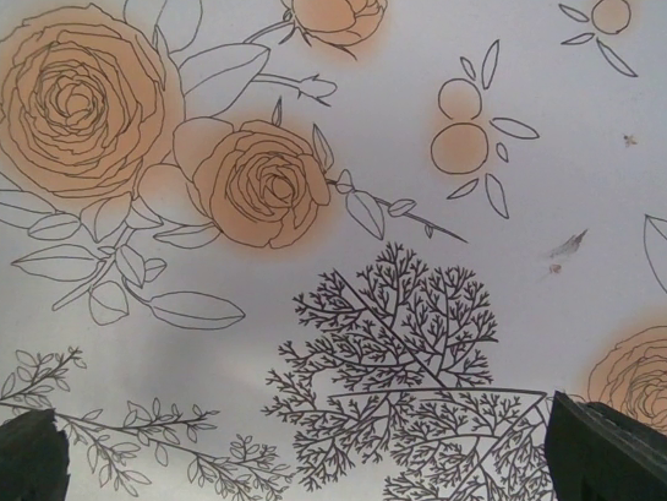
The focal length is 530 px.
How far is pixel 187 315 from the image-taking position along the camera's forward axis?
113 mm

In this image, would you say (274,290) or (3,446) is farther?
(274,290)

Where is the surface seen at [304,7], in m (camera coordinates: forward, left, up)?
(0.107, 0.006, 0.050)

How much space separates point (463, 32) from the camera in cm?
11.1

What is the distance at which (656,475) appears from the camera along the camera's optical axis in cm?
7.2

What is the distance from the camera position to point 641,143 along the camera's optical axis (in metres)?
0.12

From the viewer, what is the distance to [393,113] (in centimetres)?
11.2

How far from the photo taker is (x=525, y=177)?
0.381 feet

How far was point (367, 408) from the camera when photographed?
0.391 feet

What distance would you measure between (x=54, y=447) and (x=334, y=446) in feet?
0.19

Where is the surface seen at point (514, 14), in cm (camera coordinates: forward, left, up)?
(11.2, -3.8, 5.0)

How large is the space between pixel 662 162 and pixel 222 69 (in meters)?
0.10

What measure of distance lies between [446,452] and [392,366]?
0.081 ft

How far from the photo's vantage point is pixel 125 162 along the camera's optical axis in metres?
0.11

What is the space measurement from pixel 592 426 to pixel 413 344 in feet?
0.13

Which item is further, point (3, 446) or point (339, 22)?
point (339, 22)

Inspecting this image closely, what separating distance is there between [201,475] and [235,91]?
3.35 inches

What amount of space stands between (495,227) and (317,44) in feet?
0.18

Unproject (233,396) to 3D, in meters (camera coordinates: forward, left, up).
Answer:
(0.116, 0.022, -0.032)

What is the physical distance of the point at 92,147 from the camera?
0.11 m

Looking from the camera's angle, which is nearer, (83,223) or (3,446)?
(3,446)
